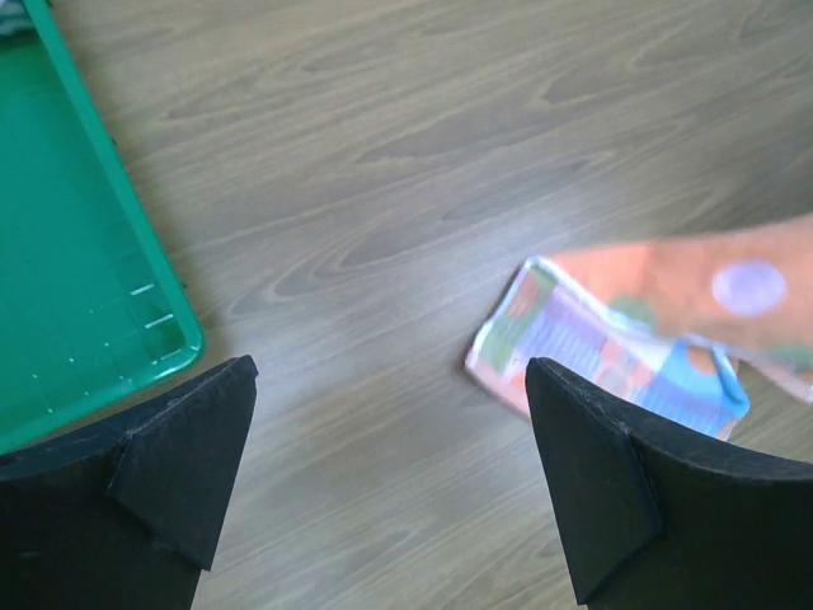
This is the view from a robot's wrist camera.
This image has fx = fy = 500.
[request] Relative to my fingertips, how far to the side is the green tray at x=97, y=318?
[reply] Estimate: 22.6 centimeters left.
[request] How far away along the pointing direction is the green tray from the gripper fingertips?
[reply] 14.6 centimeters forward.
